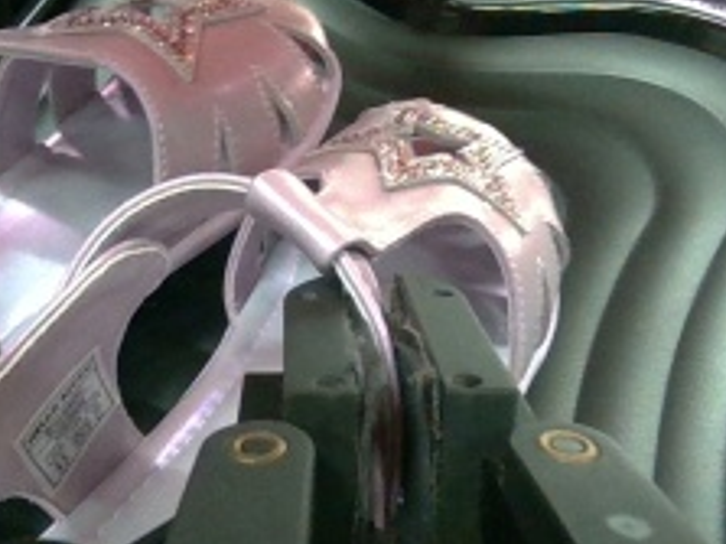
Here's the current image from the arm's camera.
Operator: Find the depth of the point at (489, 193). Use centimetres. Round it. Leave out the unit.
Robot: 15
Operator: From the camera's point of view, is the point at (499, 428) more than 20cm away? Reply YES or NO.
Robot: NO
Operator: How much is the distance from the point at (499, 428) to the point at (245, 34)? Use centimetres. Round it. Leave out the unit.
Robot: 13
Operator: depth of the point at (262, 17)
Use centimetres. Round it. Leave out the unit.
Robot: 18
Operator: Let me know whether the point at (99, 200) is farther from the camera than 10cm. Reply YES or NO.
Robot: YES
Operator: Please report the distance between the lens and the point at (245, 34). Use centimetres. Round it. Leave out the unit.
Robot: 18
